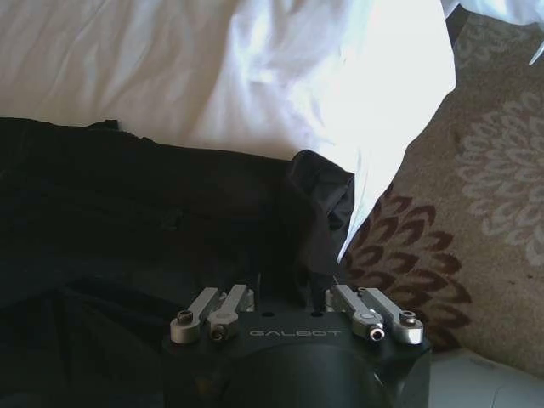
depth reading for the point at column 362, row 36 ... 32 cm.
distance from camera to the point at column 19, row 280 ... 25 cm.
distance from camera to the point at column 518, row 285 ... 76 cm.
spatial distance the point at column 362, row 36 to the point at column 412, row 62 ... 8 cm.
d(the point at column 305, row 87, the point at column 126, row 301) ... 25 cm.
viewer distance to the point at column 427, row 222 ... 86 cm.
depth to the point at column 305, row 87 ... 32 cm.
